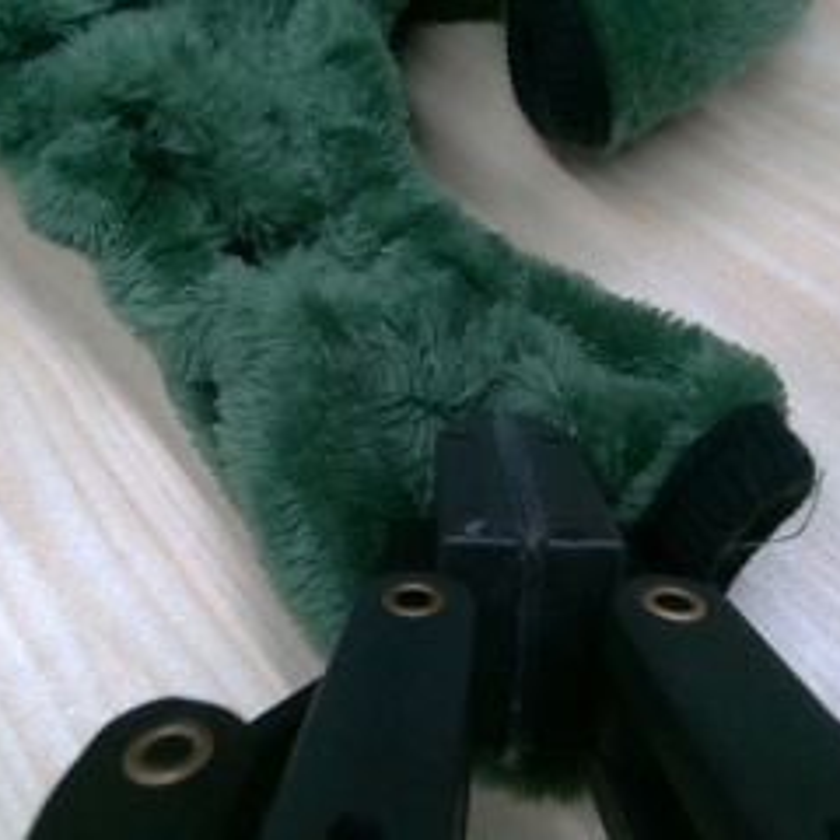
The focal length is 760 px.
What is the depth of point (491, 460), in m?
0.084
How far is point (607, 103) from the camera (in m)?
0.127
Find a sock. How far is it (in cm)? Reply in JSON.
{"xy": [295, 295], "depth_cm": 9.8}
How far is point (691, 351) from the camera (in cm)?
9.2
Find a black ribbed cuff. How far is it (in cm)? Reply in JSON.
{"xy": [736, 477], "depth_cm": 8.4}
